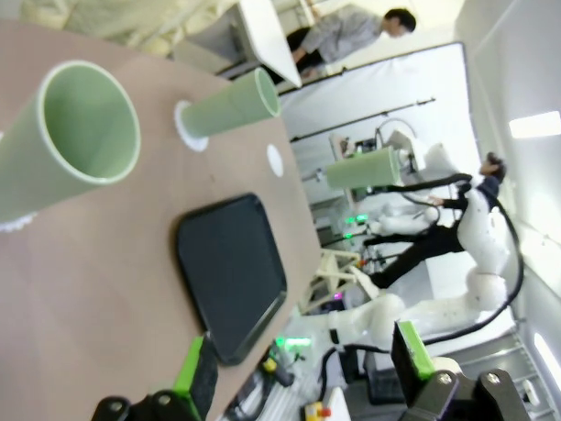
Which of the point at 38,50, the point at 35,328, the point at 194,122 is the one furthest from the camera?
the point at 194,122

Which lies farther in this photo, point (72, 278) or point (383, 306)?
point (383, 306)

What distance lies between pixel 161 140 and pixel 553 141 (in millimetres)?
3030

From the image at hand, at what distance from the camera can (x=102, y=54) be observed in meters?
0.400

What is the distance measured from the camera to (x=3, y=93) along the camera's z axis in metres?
0.246

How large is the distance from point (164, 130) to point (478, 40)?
11.910ft

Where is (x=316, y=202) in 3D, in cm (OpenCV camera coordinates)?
(32.7, -7.5, 301.0)

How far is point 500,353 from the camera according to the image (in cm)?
316.9

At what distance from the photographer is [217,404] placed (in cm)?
44.0

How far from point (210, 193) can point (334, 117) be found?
92.60 inches

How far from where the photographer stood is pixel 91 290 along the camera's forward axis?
0.317 m

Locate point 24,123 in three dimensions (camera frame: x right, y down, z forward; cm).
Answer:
(-15.0, -5.2, 15.0)

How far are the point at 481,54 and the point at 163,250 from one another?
3.768m

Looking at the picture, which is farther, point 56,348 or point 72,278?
point 72,278

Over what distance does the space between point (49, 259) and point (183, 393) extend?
0.272 metres

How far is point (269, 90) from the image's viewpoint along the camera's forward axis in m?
0.571

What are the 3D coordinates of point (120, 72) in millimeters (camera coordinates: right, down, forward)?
(-239, -207, 432)

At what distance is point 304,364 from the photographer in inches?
40.81

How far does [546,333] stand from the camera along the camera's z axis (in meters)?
2.719

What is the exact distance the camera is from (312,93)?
8.906 feet

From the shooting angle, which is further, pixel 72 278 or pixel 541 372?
pixel 541 372

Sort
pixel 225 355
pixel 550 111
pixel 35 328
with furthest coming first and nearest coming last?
1. pixel 550 111
2. pixel 225 355
3. pixel 35 328

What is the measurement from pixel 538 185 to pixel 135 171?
3.498 metres
